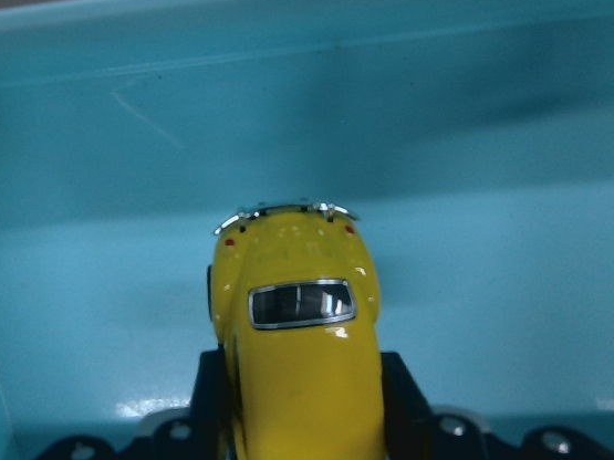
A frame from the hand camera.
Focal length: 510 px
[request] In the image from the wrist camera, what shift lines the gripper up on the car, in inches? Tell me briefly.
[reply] Move 0.2 inches to the left and 1.5 inches up.
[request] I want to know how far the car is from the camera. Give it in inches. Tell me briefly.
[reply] Somewhere near 4.9 inches.
